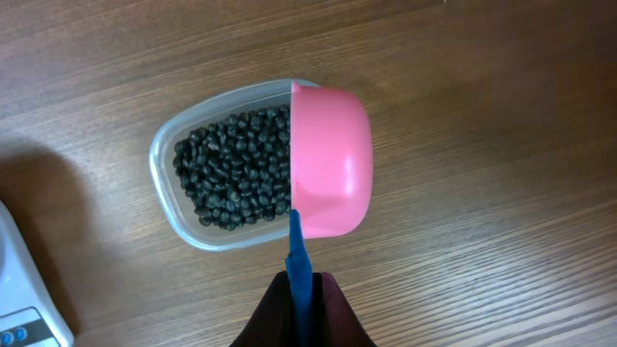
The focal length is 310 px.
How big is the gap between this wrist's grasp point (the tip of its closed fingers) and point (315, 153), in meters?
0.05

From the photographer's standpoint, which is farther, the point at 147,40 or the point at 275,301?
the point at 147,40

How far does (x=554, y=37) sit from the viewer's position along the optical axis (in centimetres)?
32.1

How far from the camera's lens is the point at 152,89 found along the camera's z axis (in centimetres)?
30.8

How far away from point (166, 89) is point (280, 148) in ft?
0.45

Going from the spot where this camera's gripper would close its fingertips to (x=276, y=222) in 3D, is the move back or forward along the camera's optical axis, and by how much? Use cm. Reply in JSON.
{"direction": "forward", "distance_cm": 16.8}

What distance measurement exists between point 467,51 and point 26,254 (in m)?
0.49

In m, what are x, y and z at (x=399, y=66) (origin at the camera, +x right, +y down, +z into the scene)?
(0.096, -0.108, 0.317)

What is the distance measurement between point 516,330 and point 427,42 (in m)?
0.34

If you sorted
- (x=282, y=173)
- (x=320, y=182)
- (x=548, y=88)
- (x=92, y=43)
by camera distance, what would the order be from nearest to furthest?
(x=320, y=182), (x=282, y=173), (x=92, y=43), (x=548, y=88)

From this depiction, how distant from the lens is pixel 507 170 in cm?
33.5

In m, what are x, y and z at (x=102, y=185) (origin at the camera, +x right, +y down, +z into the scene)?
(-0.206, 0.013, 0.316)

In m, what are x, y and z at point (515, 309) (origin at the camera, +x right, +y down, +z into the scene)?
(0.240, 0.157, 0.355)

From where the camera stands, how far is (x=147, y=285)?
0.33m

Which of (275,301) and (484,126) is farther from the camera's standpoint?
(484,126)

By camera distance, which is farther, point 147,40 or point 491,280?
point 491,280

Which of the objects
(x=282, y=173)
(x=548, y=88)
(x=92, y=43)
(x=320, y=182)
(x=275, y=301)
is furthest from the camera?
(x=548, y=88)

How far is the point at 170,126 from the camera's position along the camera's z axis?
0.788 feet

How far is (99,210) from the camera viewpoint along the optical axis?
12.54 inches

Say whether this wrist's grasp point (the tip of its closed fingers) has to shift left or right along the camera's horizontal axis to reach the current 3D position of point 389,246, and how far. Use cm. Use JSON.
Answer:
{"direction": "right", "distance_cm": 9.2}

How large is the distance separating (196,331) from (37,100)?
285 mm

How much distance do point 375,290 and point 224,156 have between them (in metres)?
0.22

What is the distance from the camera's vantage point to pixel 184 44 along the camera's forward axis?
0.30 m

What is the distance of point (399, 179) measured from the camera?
0.33 m

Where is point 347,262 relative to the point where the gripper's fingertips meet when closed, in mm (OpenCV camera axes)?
(46, 62, 243)

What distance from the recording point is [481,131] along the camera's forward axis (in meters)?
0.33

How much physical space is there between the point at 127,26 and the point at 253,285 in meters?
0.29
